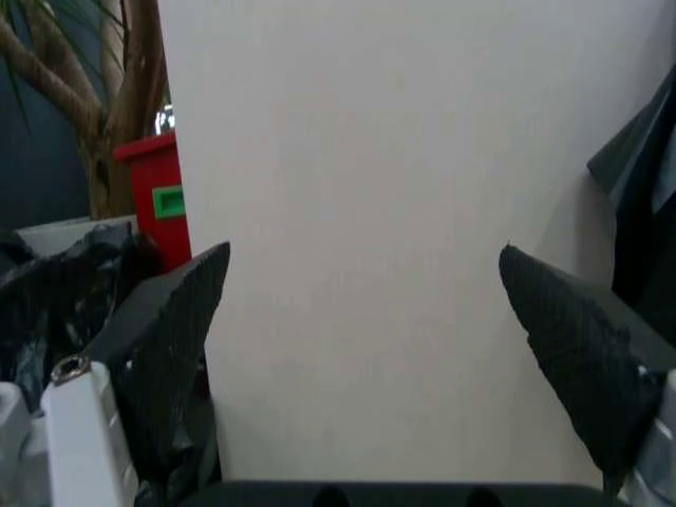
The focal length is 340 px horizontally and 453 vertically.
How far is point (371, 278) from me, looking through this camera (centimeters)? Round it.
roughly 42 centimeters
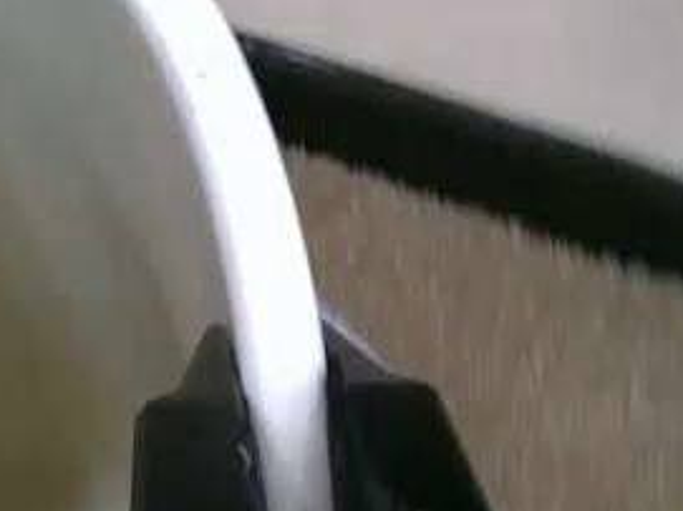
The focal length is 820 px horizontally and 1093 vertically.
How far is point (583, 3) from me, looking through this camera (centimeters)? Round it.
roughly 35 centimeters
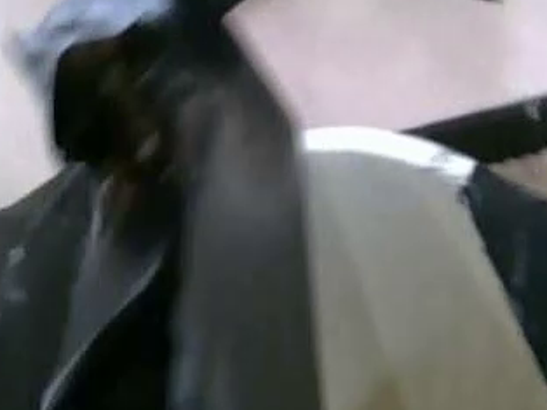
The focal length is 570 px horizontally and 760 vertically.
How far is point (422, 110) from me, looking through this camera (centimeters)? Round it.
roughly 53 centimeters
